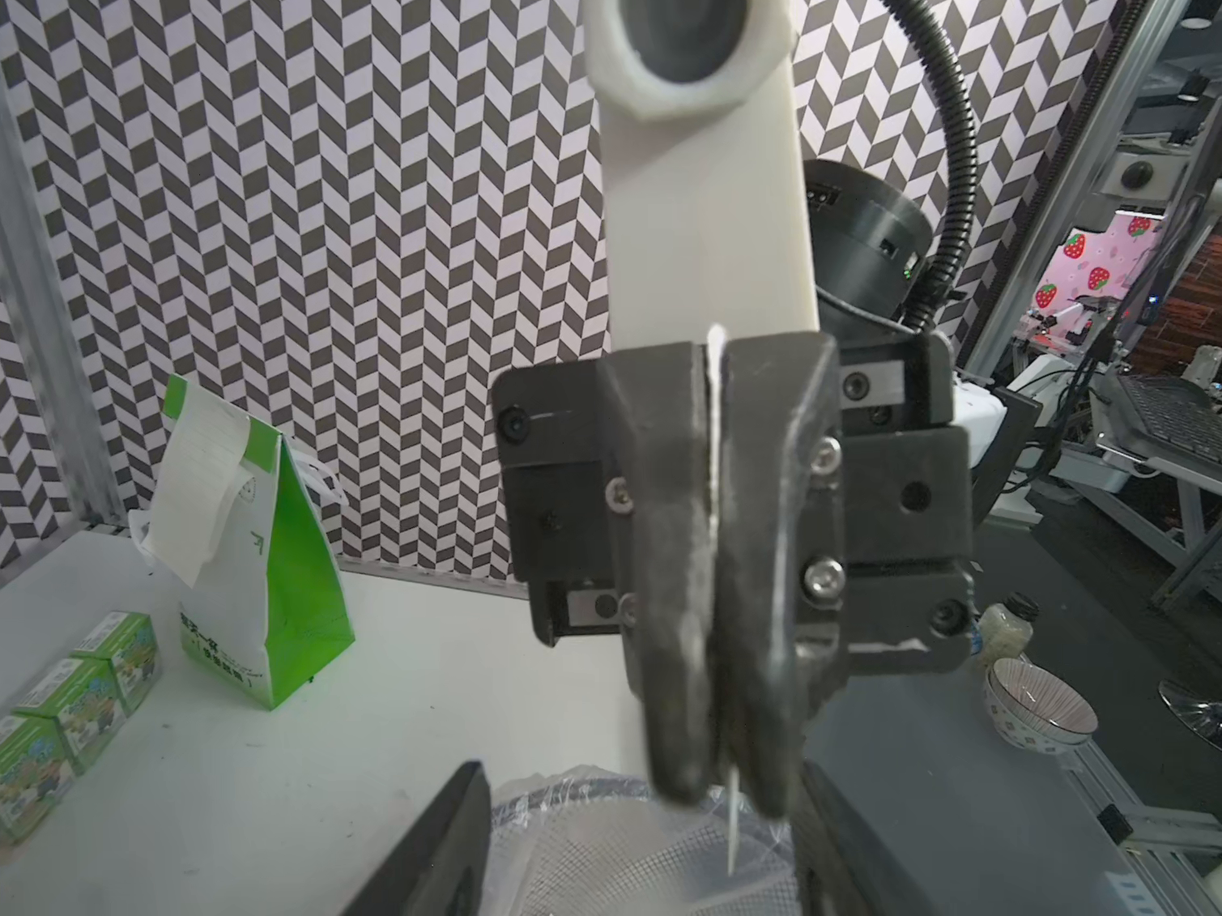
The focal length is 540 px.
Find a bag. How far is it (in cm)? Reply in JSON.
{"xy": [264, 614], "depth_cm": 44.5}
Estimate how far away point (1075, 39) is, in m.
0.493
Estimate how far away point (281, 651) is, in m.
0.478
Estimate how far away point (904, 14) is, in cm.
12.1
